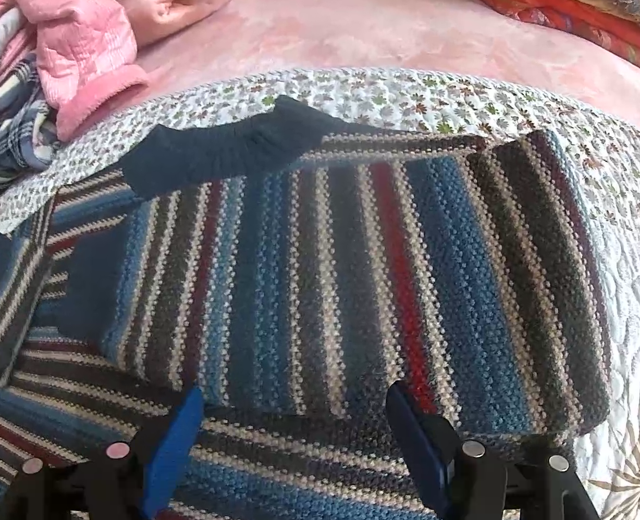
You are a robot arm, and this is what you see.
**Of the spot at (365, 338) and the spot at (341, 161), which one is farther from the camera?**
the spot at (341, 161)

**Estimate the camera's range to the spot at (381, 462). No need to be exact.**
130 millimeters

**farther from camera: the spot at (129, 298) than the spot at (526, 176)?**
yes

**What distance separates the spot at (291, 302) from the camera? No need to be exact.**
165 millimeters

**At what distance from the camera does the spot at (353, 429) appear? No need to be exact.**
139 millimeters

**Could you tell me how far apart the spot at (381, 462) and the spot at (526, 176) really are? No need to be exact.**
176 millimeters

